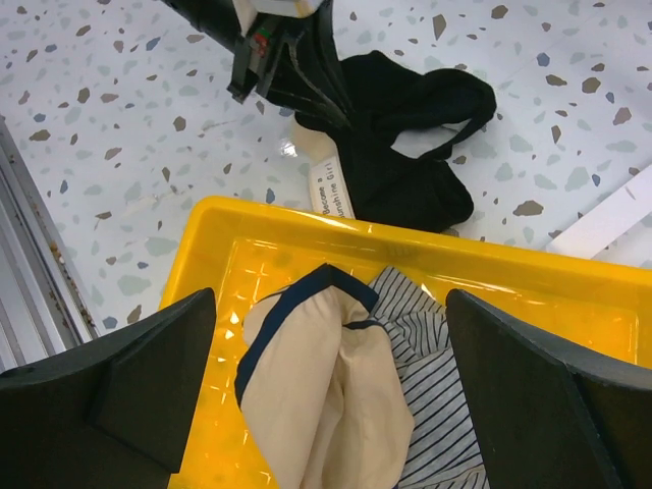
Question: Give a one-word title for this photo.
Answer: Sorting

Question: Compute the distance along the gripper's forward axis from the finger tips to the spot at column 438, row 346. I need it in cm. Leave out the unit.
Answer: 4.9

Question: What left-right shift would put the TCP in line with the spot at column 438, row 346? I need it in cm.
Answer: right by 7.6

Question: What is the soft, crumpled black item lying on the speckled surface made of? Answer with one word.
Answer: Fabric

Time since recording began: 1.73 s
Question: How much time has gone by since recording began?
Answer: 1.73 seconds have gone by since recording began.

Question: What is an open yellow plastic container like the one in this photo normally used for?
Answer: Holding or storing things

